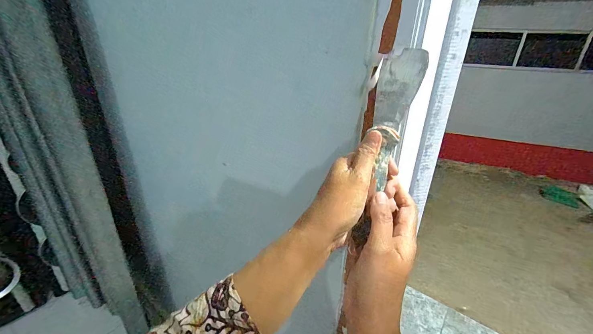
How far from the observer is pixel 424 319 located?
129.7cm

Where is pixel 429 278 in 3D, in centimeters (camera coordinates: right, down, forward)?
(87.9, 74.1, 178.5)

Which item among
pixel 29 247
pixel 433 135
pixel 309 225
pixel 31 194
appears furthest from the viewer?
pixel 29 247

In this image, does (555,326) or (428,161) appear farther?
(555,326)

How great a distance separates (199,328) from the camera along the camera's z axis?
0.747ft

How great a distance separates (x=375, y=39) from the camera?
0.286 metres

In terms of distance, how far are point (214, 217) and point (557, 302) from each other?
1.823 meters

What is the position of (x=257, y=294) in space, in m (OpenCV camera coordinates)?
(-0.034, 0.111, 0.234)

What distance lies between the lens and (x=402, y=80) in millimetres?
269

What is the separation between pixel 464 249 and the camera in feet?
6.447

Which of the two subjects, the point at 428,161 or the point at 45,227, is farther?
the point at 45,227

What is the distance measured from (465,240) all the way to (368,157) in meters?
2.260

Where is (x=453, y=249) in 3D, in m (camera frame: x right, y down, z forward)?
(1.151, 0.605, 1.967)

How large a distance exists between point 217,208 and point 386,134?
3.453ft

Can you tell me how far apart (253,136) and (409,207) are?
924 millimetres

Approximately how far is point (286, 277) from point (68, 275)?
1.596 metres

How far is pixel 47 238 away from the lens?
1234mm

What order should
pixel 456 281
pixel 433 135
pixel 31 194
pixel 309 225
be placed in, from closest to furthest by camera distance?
pixel 309 225 → pixel 433 135 → pixel 31 194 → pixel 456 281

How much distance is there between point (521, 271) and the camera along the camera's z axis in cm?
172.6

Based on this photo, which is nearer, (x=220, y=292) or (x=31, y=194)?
(x=220, y=292)

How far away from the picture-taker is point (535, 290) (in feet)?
4.970

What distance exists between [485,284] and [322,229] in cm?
193.0

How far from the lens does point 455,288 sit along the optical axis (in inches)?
66.34
